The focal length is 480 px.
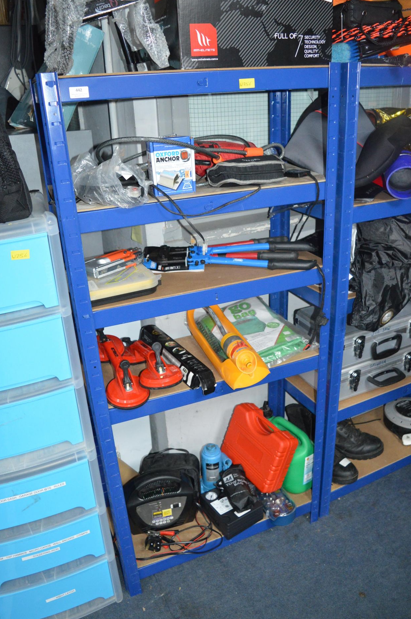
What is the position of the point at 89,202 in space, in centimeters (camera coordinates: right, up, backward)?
(-31, 28, -127)

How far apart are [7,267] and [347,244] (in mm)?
1042

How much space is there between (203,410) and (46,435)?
0.82 meters

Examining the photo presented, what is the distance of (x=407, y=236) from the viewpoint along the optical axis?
1737 millimetres

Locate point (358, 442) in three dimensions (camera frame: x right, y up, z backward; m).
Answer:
(0.69, -0.60, -2.16)

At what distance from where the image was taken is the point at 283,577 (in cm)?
174

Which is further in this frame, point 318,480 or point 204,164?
point 318,480

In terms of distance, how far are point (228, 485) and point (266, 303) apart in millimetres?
797

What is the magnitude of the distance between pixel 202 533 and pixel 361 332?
1.00 metres

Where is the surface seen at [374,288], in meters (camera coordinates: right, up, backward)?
(0.59, 0.07, -1.66)

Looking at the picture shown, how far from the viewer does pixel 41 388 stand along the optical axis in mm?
1348

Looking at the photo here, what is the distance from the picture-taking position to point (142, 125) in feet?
5.32

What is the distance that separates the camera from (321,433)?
1852 mm

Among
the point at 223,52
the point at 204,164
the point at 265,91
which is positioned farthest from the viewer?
the point at 265,91

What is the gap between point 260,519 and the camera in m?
1.88

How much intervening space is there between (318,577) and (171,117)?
1.74 m

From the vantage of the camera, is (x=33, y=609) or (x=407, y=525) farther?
(x=407, y=525)

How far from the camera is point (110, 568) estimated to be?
5.41 feet

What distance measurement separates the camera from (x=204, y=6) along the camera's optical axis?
3.87ft

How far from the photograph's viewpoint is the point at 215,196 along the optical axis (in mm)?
1309

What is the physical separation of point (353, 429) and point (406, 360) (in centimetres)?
40

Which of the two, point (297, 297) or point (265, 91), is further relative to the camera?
point (297, 297)

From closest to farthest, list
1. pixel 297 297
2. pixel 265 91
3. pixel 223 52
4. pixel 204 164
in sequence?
pixel 223 52 → pixel 204 164 → pixel 265 91 → pixel 297 297
